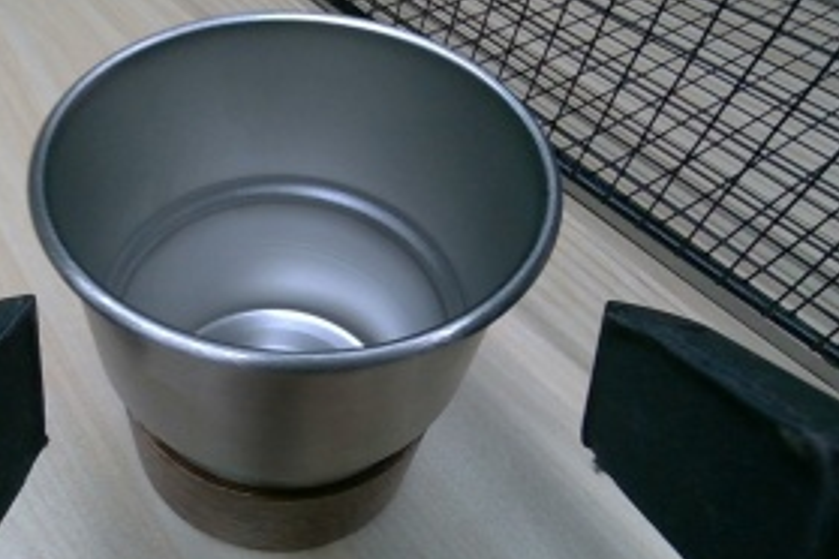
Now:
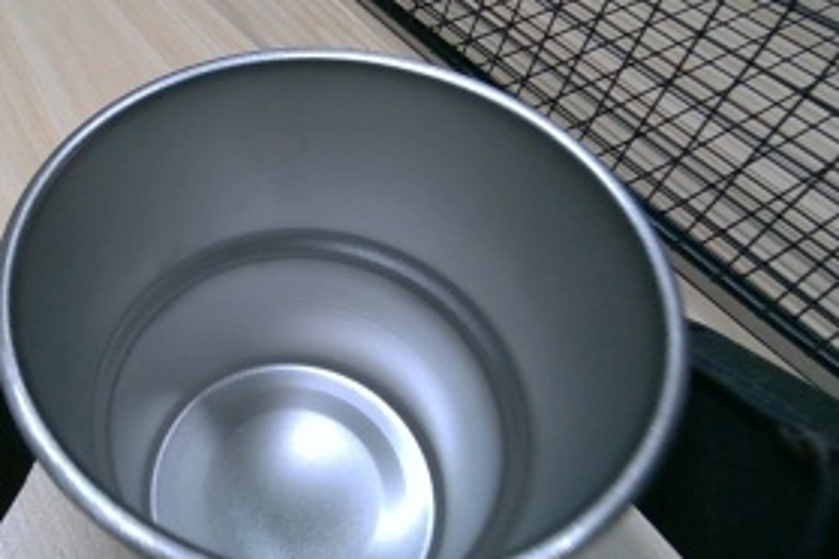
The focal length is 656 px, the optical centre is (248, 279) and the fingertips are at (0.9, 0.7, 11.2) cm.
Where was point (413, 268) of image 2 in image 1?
[368, 204]
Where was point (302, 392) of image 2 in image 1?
[277, 331]
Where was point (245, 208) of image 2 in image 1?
[225, 155]
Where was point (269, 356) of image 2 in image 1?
[248, 302]
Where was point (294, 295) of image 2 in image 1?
[270, 239]
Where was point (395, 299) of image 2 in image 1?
[354, 234]
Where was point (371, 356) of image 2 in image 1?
[335, 294]
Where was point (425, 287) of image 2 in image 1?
[379, 219]
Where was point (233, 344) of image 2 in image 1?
[216, 289]
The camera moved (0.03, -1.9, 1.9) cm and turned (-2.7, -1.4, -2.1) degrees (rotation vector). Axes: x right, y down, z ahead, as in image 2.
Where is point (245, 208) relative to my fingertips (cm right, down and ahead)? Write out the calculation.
Match in image 1: (225, 155)
Lens distortion: small
With the camera's turn undone = (225, 155) rotated by (2.7, 1.4, 2.1) degrees = (246, 122)
Parallax in y = 122 − 208 = -86 px
Pixels from centre = 122 − 279 = -157 px
Depth = (focal length × move down − pixels from centre × move ahead) / parallax = (656 × (-1.9) − (-157) × 1.9) / (-86) = (-1246.4 − (-298.3)) / (-86) = -948.1 / (-86) = 11.0 cm
Right of the camera = (x − centre x) × depth / focal length = (245 − 248) × 11.0 / 656 = -0.1 cm
Down from the camera = (y − centre y) × depth / focal length = (208 − 279) × 11.0 / 656 = -1.2 cm
Offset = (right, down, depth) − fingertips = (-0.1, -1.2, 11.0) − (0.9, 0.7, 11.2) = (-1.0, -1.9, -0.2) cm
Is that point where the fingertips would close? maybe
